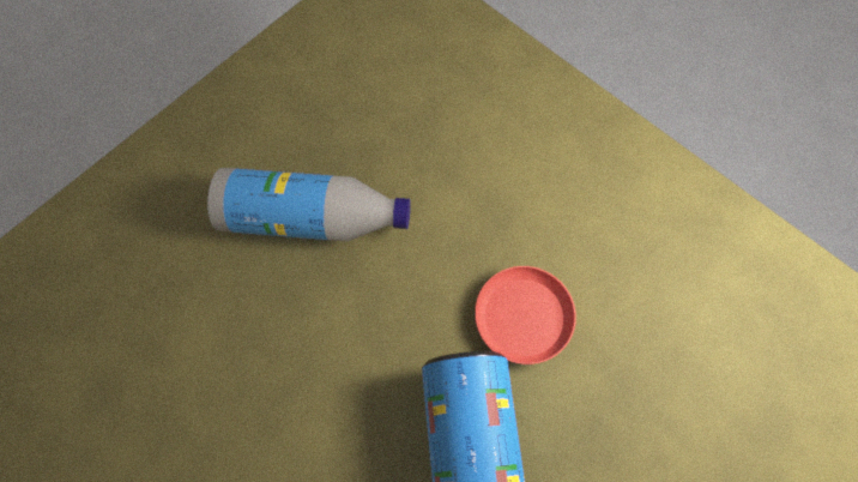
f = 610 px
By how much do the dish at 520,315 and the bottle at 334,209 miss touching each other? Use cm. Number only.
9

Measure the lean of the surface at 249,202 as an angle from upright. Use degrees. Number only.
67

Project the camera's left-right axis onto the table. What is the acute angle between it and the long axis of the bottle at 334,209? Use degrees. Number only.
6

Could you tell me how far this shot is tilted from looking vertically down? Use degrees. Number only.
20

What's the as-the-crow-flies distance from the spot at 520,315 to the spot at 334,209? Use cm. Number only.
20

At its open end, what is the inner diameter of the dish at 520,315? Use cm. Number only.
9

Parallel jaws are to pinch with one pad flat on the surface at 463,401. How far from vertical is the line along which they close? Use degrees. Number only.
9

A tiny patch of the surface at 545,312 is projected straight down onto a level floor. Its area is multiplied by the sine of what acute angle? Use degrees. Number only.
90

